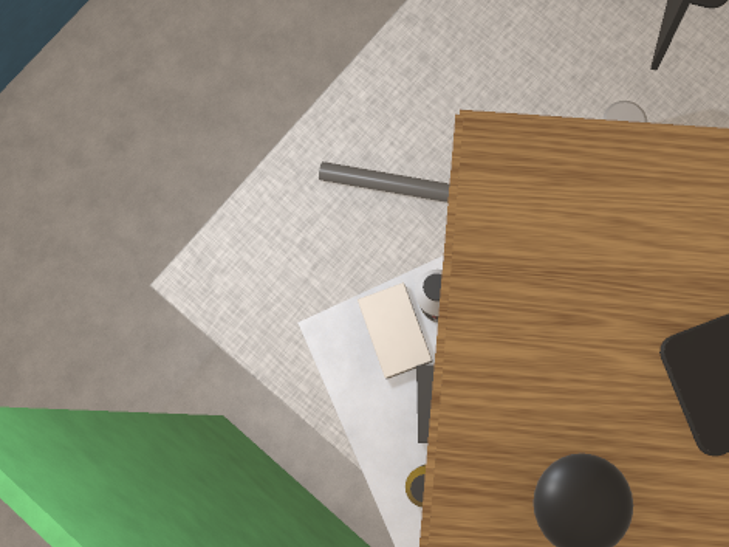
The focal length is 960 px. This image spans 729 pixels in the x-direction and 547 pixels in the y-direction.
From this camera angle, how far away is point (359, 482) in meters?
2.115

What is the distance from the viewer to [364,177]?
4.044 ft

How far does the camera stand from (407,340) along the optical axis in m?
1.191

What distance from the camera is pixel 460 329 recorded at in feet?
1.956

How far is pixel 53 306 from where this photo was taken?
2260 millimetres

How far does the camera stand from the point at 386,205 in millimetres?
1250

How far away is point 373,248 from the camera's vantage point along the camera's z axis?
1.243m

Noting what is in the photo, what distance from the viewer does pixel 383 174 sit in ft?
4.043

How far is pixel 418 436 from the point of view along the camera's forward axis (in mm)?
1152
